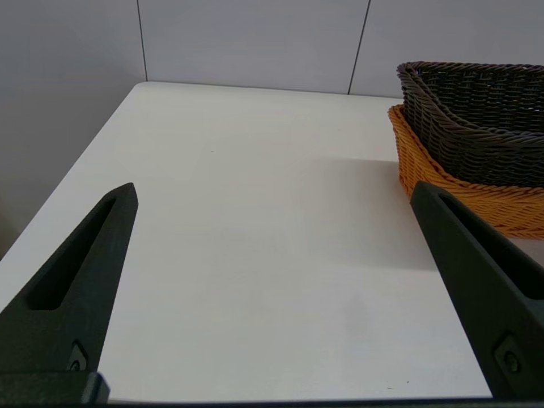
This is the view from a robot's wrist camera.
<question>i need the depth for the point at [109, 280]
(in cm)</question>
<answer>9.2 centimetres</answer>
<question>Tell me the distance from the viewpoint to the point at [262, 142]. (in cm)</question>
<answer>55.4 centimetres</answer>
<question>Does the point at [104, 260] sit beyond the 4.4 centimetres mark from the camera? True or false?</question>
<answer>true</answer>
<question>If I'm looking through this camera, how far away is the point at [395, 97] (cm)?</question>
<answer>73.5 centimetres</answer>
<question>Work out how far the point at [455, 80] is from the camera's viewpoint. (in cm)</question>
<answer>47.4 centimetres</answer>
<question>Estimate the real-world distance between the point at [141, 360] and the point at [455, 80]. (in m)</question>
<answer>0.476 metres</answer>
